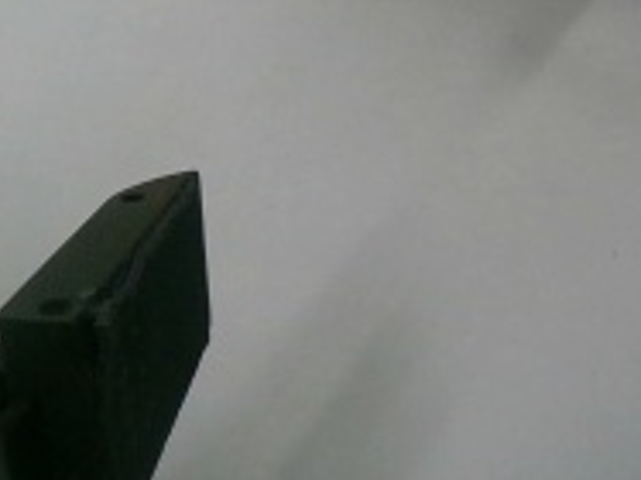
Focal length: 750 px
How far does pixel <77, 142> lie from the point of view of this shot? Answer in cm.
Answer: approx. 19.7 centimetres
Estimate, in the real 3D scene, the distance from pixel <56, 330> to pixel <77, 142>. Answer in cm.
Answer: approx. 13.6 centimetres
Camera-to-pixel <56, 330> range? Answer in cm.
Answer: approx. 7.1 centimetres
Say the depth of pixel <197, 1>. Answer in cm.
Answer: approx. 23.1 centimetres
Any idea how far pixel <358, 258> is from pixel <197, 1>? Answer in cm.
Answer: approx. 10.2 centimetres
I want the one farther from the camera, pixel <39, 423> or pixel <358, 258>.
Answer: pixel <358, 258>
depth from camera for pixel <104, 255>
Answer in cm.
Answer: approx. 8.2 centimetres
